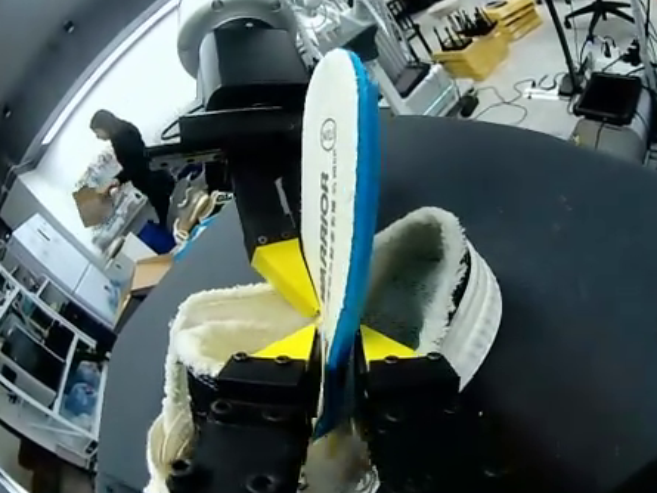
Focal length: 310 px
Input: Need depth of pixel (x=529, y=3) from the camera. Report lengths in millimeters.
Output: 1542 millimeters
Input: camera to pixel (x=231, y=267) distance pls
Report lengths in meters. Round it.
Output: 0.38 meters
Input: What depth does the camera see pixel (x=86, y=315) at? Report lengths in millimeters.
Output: 2814 millimeters
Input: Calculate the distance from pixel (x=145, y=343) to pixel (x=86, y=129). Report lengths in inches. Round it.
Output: 184 inches
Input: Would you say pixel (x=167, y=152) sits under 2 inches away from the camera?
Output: nope
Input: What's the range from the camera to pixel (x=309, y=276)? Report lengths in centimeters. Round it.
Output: 14 centimeters
